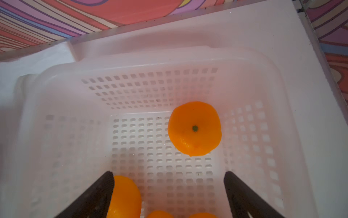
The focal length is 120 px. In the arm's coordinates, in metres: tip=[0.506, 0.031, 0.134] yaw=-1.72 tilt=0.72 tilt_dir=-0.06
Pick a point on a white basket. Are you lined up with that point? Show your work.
White basket: pixel (169, 56)
Spot straight below the gripper: (174, 159)
Error right in the image: about 0.000 m
Error up in the image: about 0.110 m
Image right, in the arm's axes = (cos(yaw), sin(yaw)) = (cos(-1.72), sin(-1.72)) = (-0.149, -0.989)
Image up, in the arm's axes = (-sin(yaw), cos(yaw)) = (0.989, -0.149)
Move = error right * image right + error up * image up = 0.000 * (-0.149, -0.989) + 0.110 * (0.989, -0.149) = (0.109, -0.016) m
Goal = tip + move = (0.506, 0.031) + (0.109, -0.016) = (0.615, 0.015) m
Distance to move = sqrt(0.109^2 + (-0.016)^2) = 0.110 m
Lined up (within 0.02 m)? 0.110 >= 0.02, so no
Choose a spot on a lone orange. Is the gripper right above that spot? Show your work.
Lone orange: pixel (194, 128)
Spot straight below the gripper: (174, 159)
Error right in the image: about 0.028 m
Error up in the image: about 0.043 m
Image right, in the arm's axes = (cos(yaw), sin(yaw)) = (cos(-1.72), sin(-1.72)) = (-0.149, -0.989)
Image up, in the arm's axes = (-sin(yaw), cos(yaw)) = (0.989, -0.149)
Move = error right * image right + error up * image up = 0.028 * (-0.149, -0.989) + 0.043 * (0.989, -0.149) = (0.038, -0.034) m
Goal = tip + move = (0.506, 0.031) + (0.038, -0.034) = (0.544, -0.003) m
Distance to move = sqrt(0.038^2 + (-0.034)^2) = 0.051 m
Lined up (within 0.02 m)? 0.051 >= 0.02, so no
